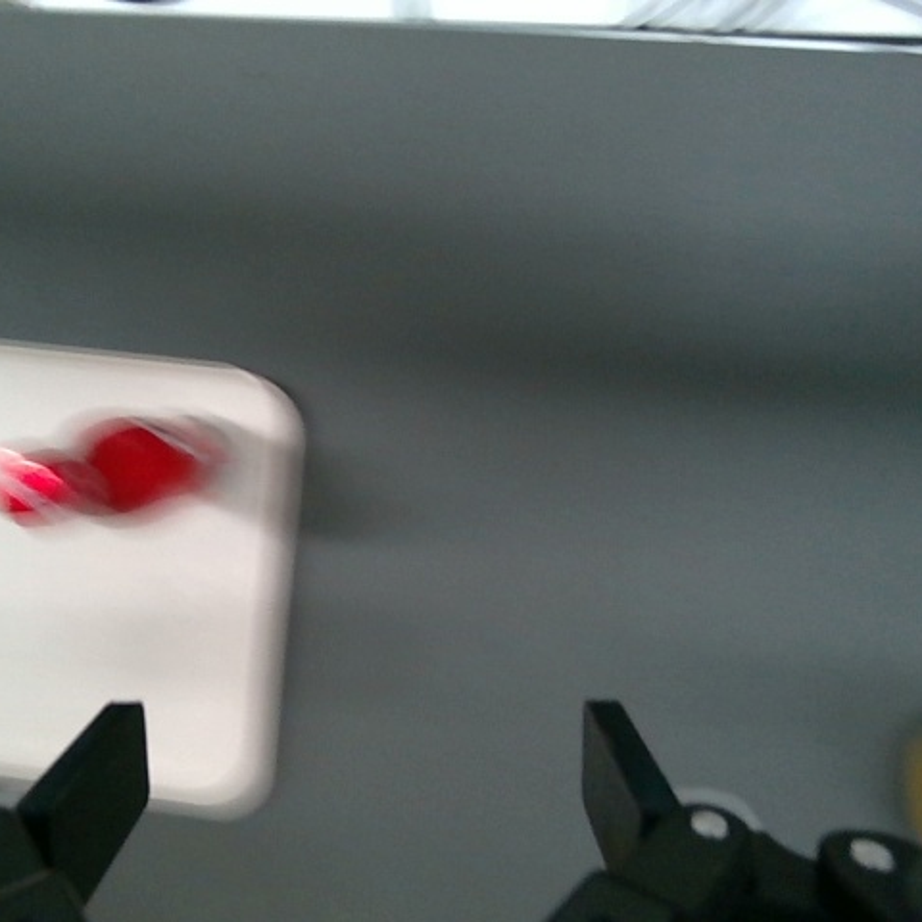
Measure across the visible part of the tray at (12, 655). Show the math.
Actual span ≈ 27.0 cm
Edges: (1, 778), (48, 350)
Span in pixels = √((48 − 1)² + (778 − 350)²) = 431 px
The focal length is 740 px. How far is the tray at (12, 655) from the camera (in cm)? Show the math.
Depth = focal length × actual span ÷ span in pixels = 740 × 27.0 ÷ 431 = 46.4 cm
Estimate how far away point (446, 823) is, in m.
0.452
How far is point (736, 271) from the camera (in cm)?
42.4
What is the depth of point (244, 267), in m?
0.436
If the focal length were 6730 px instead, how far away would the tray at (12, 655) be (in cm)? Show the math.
Depth = focal length × actual span ÷ span in pixels = 6730 × 27.0 ÷ 431 = 421.6 cm
